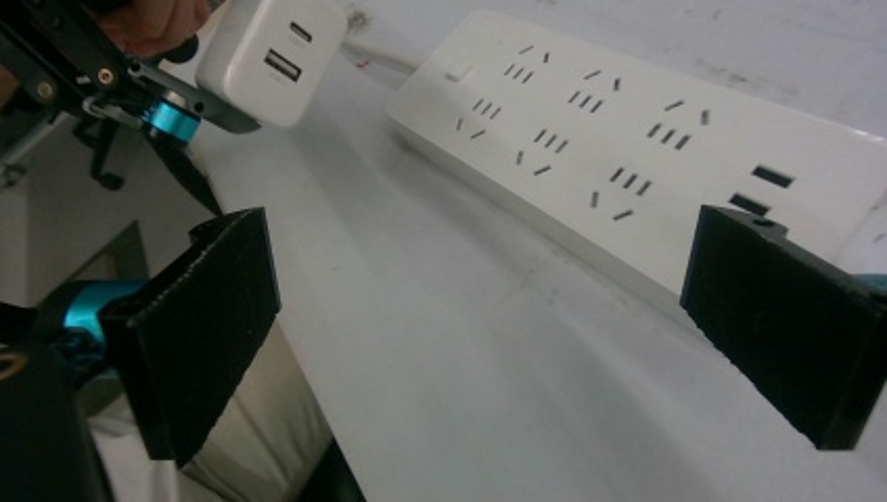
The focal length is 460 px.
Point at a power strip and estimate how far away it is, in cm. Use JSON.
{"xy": [605, 143], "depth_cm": 19.7}
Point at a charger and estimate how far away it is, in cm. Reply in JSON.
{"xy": [279, 36], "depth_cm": 14.7}
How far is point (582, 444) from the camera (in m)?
0.18
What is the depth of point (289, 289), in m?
0.27
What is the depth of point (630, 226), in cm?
17.7
